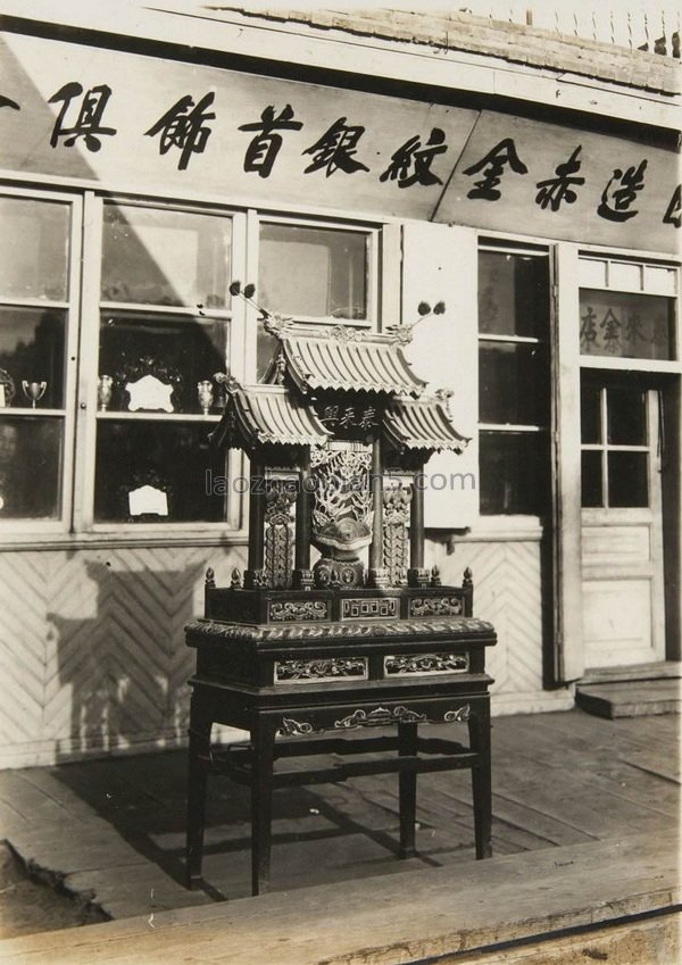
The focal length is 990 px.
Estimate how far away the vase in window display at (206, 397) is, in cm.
646.1
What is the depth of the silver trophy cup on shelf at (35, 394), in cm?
602.7
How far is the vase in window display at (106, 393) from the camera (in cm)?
619.5
